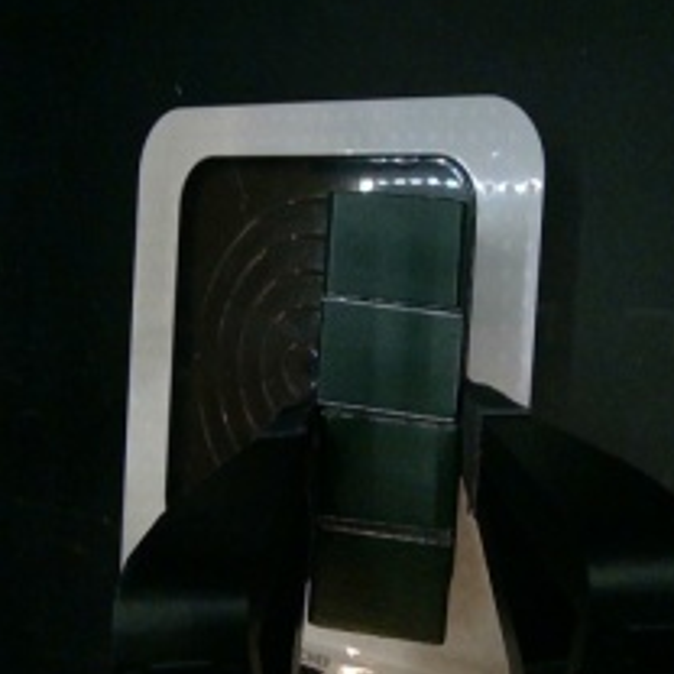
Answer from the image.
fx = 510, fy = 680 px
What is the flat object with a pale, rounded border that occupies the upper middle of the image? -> A cooktop
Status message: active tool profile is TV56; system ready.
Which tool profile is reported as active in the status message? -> TV56
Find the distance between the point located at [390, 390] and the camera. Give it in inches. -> Roughly 5.1 in.
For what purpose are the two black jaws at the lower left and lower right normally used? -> They are normally used for grasping and holding objects.
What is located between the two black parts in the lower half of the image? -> A row of four dark green segments
